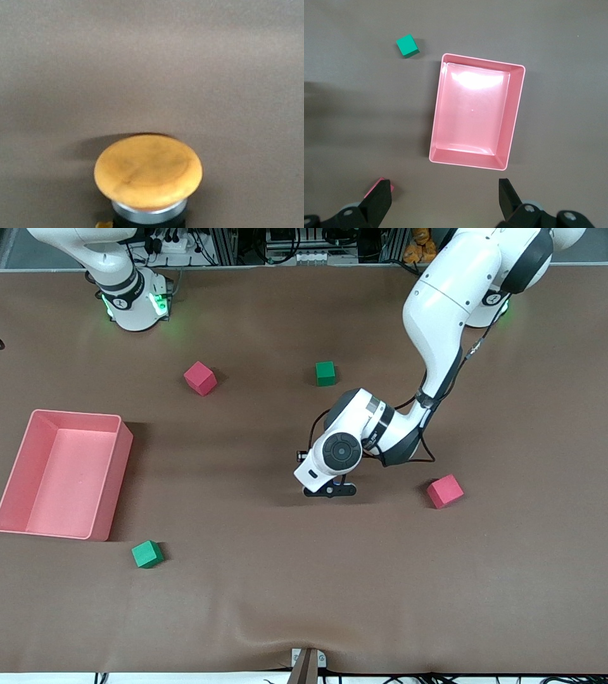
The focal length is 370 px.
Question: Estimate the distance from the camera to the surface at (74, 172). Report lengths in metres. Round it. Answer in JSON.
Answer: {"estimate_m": 0.15}

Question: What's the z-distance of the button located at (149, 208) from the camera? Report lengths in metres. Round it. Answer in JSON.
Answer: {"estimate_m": 0.13}

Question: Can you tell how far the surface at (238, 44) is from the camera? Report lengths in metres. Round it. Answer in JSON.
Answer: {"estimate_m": 0.13}

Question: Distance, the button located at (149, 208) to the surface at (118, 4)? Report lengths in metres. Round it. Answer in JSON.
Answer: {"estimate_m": 0.07}

